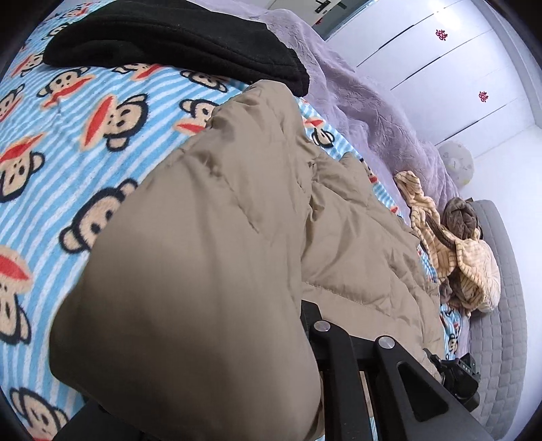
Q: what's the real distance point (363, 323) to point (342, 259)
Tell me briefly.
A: The distance is about 5.4 centimetres.
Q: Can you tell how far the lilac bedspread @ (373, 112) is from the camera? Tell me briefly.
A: Close to 48.5 centimetres.
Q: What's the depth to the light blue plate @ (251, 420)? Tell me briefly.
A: There isn't a light blue plate in this view.
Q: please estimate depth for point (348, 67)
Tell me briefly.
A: It's 48.7 centimetres away.
